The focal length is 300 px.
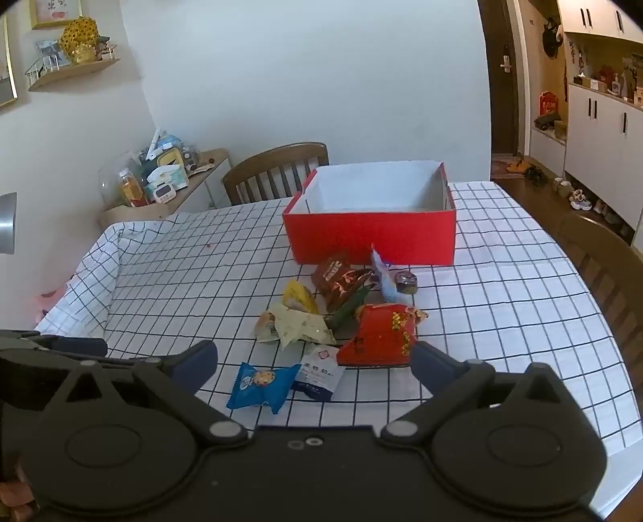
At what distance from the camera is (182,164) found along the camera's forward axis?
1.216 m

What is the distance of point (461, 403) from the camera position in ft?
0.212

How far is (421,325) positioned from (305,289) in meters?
0.178

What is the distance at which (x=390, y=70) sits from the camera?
1.036 metres

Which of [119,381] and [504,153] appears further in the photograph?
[504,153]

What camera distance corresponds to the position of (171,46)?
97.5 centimetres

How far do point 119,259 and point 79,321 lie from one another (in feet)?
0.784

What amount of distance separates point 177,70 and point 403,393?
5.018 feet

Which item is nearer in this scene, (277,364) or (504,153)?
(277,364)

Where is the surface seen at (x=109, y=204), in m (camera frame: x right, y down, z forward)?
(-0.756, -0.252, 0.881)

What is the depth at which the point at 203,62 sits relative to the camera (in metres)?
1.045

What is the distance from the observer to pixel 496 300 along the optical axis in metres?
0.388

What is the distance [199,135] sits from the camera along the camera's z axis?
1.288m

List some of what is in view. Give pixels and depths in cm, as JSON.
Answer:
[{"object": "red bag", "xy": [382, 335], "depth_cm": 32.8}, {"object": "side shelf", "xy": [151, 211], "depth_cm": 86.7}, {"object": "wooden chair", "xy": [277, 169], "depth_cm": 121.8}, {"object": "yellow packet", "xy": [299, 297], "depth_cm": 43.9}, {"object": "blue cookie packet", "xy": [261, 384], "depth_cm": 32.7}, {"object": "cream wrapper", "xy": [299, 327], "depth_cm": 38.2}]

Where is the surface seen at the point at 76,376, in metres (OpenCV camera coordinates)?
(-0.070, 0.030, 0.062)

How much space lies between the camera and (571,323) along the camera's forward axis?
0.315 meters

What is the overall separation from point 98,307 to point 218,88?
1089mm

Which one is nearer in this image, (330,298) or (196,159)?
(330,298)
